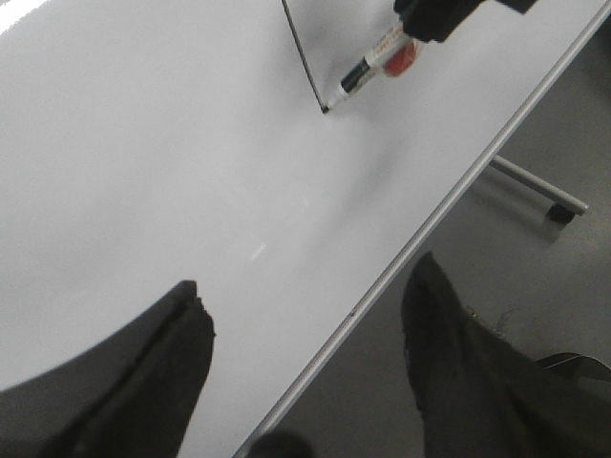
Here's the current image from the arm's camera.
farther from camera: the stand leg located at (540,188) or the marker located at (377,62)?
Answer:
The stand leg
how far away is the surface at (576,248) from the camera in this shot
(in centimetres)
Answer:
Approximately 120.1 centimetres
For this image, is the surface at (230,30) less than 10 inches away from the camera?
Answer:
No
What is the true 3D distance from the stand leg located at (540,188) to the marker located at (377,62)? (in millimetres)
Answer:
Approximately 998 millimetres
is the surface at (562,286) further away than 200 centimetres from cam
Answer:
No
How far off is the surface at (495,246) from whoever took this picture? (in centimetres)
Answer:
Approximately 122.8 centimetres
